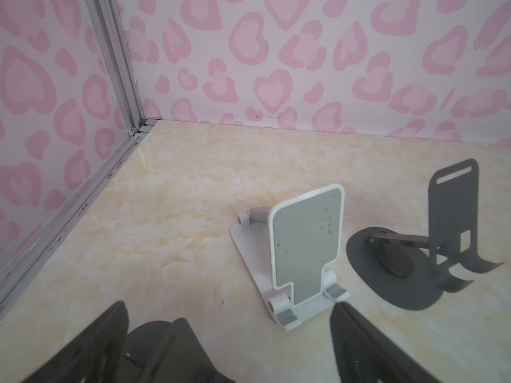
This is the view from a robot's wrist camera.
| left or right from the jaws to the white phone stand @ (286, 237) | right |
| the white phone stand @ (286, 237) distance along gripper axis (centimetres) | 6 |
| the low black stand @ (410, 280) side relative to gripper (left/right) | right |
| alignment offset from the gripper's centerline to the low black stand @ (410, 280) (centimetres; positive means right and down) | (18, 8) |
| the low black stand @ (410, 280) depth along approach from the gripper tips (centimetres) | 9 |
